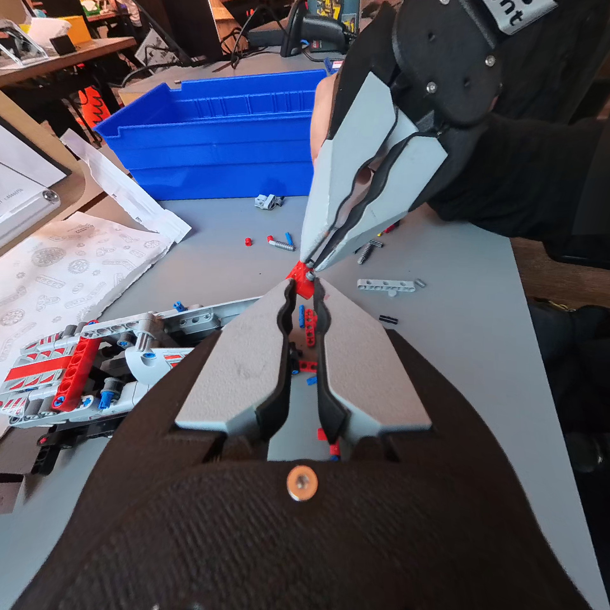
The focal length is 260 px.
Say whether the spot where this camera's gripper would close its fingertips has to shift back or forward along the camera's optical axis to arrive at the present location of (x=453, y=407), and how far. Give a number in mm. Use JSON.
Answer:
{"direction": "back", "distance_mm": 84}

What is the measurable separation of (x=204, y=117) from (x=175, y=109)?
0.165 feet

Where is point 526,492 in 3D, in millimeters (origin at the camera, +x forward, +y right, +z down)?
(152, 131, 111)

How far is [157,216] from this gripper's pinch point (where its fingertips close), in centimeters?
32.0

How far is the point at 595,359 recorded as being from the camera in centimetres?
23.4

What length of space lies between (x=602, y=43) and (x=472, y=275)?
0.570 meters

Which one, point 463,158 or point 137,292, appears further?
point 137,292

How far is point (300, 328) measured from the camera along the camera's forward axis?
234 millimetres

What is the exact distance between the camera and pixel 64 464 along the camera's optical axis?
7.09 inches

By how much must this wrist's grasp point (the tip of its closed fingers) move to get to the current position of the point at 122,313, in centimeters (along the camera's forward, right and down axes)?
(11.1, -18.7, 2.3)

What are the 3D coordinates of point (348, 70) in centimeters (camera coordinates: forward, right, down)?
(12.9, 2.2, -11.9)

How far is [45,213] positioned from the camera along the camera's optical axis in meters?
0.267

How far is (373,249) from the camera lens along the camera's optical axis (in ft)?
0.957

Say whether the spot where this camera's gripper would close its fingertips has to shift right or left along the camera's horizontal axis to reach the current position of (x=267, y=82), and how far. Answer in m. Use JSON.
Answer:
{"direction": "left", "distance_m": 0.061}

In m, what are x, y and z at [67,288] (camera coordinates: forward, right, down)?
(0.262, -0.243, -0.017)

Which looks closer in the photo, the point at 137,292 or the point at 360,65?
the point at 360,65

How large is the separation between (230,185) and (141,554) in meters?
0.395

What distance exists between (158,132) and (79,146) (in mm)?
147

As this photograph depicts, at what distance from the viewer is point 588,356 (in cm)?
24.0

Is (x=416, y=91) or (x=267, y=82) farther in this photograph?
(x=267, y=82)

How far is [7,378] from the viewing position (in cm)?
14.6

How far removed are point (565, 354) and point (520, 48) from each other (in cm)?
93.8

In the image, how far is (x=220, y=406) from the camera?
68 mm

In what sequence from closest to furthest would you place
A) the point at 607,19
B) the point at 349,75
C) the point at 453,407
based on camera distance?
1. the point at 453,407
2. the point at 349,75
3. the point at 607,19

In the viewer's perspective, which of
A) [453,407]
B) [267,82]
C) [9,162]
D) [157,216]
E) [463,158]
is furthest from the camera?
[267,82]

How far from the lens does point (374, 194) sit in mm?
146

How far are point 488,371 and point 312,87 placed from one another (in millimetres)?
488
